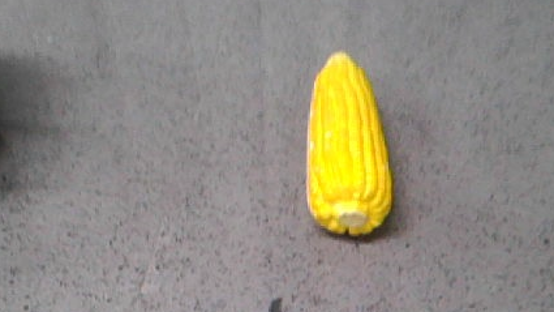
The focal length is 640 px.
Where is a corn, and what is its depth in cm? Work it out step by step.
Pixel: (349, 175)
Opposite edges: (308, 144), (385, 144)
Span in the image = 385 − 308 = 77 px
Real span ≈ 4.8 cm
Depth = focal length × real span / span in the image = 640 × 4.8 / 77 = 39.9 cm
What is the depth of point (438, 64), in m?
0.541
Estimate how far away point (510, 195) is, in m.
0.425
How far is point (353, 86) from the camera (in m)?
0.448
